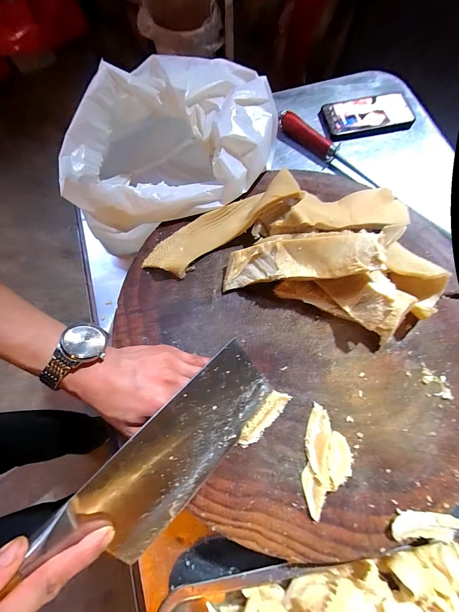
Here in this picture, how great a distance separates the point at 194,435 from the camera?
0.865 ft

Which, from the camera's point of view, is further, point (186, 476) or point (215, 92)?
point (215, 92)

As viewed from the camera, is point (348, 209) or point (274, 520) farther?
point (348, 209)

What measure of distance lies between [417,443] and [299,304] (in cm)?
19.8

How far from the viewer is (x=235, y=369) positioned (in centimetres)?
28.0

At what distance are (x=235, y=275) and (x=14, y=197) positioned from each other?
1.53 meters

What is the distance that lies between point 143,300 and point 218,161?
208mm

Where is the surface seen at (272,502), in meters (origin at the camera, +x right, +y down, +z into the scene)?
(0.043, 0.200, 0.279)

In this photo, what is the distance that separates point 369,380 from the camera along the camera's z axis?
0.32 m

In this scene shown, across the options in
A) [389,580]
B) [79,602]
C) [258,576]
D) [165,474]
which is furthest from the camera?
[79,602]

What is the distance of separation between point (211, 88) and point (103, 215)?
0.23m

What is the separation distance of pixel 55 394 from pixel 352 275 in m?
1.24

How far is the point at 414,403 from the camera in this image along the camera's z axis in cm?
31.1

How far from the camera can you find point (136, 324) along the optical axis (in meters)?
0.34

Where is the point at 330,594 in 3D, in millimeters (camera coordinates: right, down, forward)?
(106, 301, 287)

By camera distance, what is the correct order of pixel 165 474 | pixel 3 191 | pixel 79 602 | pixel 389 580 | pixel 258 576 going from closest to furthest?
pixel 165 474 < pixel 258 576 < pixel 389 580 < pixel 79 602 < pixel 3 191

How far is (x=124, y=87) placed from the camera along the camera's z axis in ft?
1.31

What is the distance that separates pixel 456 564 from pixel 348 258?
35.7 cm

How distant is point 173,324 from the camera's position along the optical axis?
337 mm

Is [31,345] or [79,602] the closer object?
[31,345]

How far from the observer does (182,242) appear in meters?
0.35

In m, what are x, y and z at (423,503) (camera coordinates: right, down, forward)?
(0.197, 0.201, 0.278)

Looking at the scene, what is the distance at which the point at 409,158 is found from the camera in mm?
515
